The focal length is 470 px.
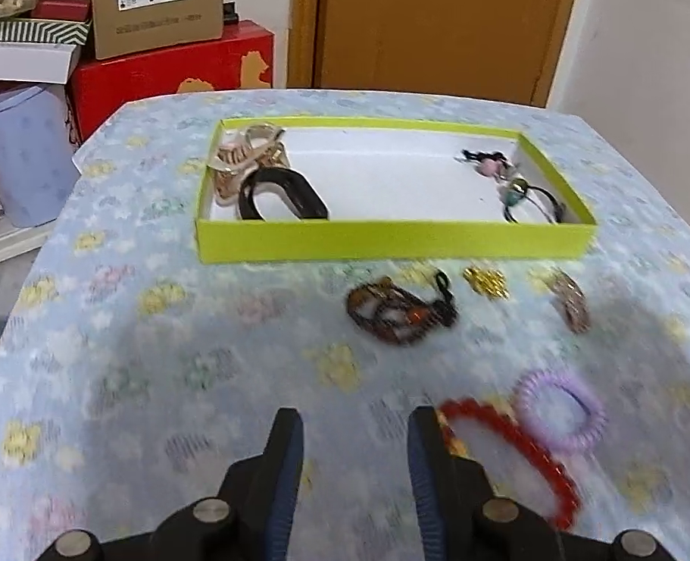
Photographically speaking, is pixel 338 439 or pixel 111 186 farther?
pixel 111 186

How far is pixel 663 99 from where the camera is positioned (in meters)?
1.06

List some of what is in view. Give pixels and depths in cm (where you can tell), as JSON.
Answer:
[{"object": "black oval hair clip", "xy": [285, 194], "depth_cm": 34.2}, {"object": "tabletop", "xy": [148, 371], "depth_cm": 22.2}, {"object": "small gold ornament", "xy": [485, 280], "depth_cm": 29.1}, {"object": "shallow lime-green cardboard tray", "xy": [398, 241], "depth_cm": 28.9}, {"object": "dark brown beaded bracelet", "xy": [394, 311]}, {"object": "red beaded bracelet", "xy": [526, 446]}]

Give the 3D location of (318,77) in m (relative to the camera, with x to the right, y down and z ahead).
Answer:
(-0.065, -0.489, 1.050)

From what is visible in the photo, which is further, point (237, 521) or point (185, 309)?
point (185, 309)

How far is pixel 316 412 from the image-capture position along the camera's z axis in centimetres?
21.4

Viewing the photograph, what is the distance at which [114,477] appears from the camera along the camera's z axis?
17.8 cm

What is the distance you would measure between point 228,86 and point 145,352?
0.75m

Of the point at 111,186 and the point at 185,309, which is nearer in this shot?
the point at 185,309

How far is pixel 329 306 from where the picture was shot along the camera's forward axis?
0.873ft

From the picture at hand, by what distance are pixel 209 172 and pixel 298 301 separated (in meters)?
0.12

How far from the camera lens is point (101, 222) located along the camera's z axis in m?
0.31

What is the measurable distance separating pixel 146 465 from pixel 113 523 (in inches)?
1.26

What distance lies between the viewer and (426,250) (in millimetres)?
298

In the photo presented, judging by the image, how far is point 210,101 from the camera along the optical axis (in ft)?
1.57

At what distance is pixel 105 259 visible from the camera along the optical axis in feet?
0.92

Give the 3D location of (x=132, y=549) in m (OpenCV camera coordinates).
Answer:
(-0.039, 0.049, 0.069)

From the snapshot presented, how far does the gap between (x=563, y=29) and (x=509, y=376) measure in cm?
144.3
